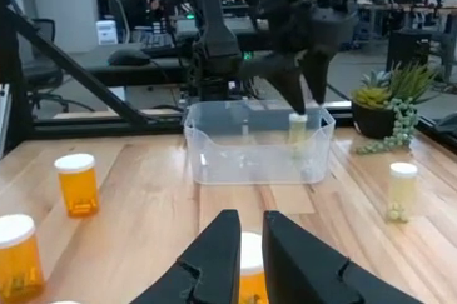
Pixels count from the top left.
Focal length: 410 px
Right now, the round white cap located at (73, 164) is 39.6 cm from the gripper tips.
